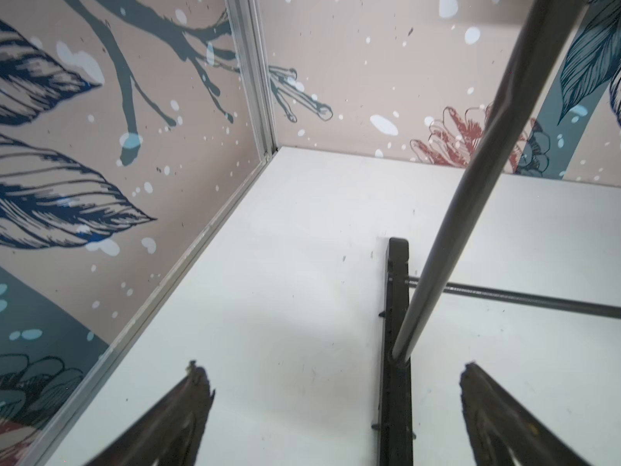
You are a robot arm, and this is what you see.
farther of pixel <238, 195> and pixel <431, 386>:
Pixel <238, 195>.
distance from camera to pixel <475, 420>:
0.08 m.
pixel <40, 360> depth value:
0.30 m.
Euclidean distance pixel <40, 360> to pixel <431, 386>:
0.40 m.
estimated depth of pixel <40, 235>:
0.28 m.
